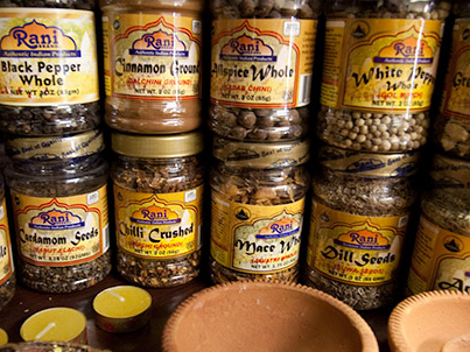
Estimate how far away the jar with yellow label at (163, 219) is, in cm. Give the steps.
Edge pixels: (157, 135), (159, 288)
True span ≈ 9.3 cm
Apparent span = √((159 - 157)² + (288 - 135)²) = 153 px
Focal length ≈ 610 px
Depth = focal length · true span / apparent span = 610 · 9.3 / 153 = 37.1 cm
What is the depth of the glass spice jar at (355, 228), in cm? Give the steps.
Edge pixels: (368, 152), (355, 309)
True span ≈ 9.0 cm
Apparent span = √((368 - 355)² + (309 - 152)²) = 158 px
Depth = focal length · true span / apparent span = 610 · 9.0 / 158 = 34.7 cm
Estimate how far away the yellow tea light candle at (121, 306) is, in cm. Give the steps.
Edge pixels: (91, 305), (151, 305)
True span ≈ 3.4 cm
Apparent span = 151 - 91 = 60 px
Depth = focal length · true span / apparent span = 610 · 3.4 / 60 = 34.6 cm
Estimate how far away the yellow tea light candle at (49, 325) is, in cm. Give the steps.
Edge pixels: (20, 327), (86, 330)
True span ≈ 3.6 cm
Apparent span = √((86 - 20)² + (330 - 327)²) = 66 px
Depth = focal length · true span / apparent span = 610 · 3.6 / 66 = 33.3 cm
